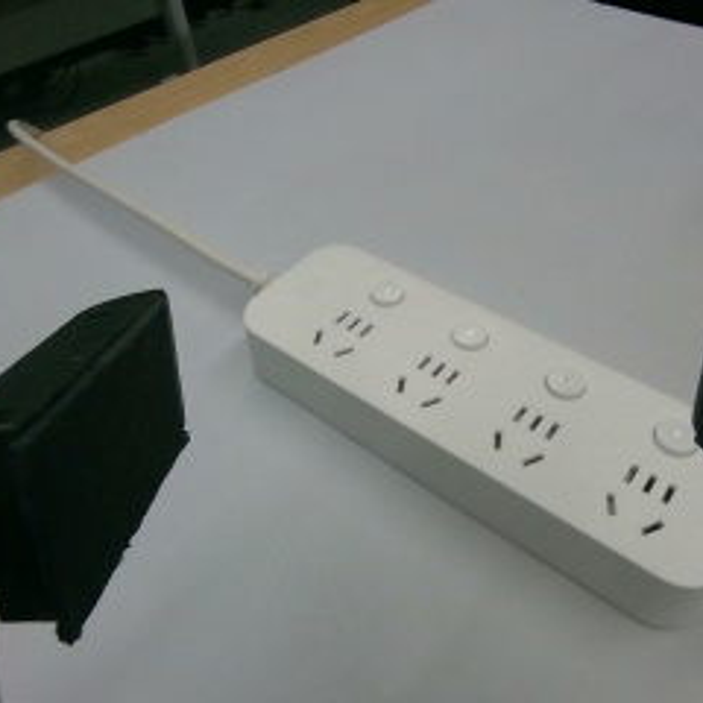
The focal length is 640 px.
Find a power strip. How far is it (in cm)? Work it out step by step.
Position in the image: (505, 426)
Opposite edges: (464, 507), (565, 349)
Apparent size = sqrt((565 - 464)^2 + (507 - 349)^2) = 188 px
Actual size ≈ 7.2 cm
Distance = focal length * actual size / apparent size = 640 * 7.2 / 188 = 24.5 cm
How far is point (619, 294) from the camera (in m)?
0.311
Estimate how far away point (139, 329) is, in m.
0.087
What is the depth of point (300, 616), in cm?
21.1
